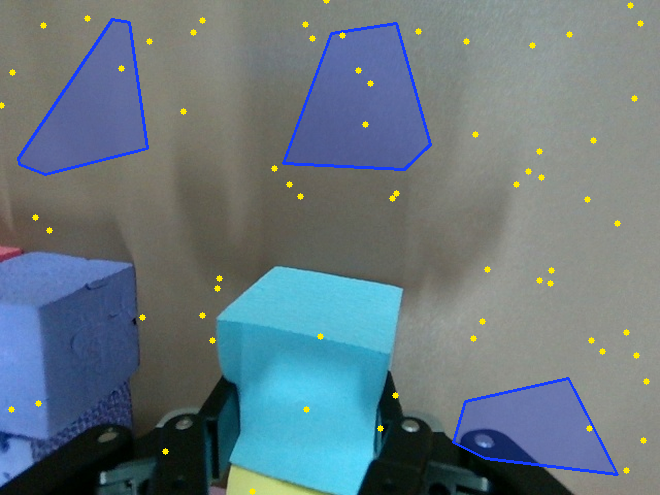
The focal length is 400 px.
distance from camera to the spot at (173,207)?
Approximately 19.0 cm.
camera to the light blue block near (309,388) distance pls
Approximately 13.0 cm.
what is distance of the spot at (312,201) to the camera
Approximately 17.8 cm.
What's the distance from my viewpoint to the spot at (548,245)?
Approximately 16.5 cm.
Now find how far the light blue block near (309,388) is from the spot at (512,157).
Approximately 11.8 cm.
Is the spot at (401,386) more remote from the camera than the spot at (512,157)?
Yes.
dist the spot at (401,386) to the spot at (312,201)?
Approximately 9.8 cm.
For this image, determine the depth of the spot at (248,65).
Approximately 16.7 cm.
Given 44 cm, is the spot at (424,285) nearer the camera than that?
Yes.
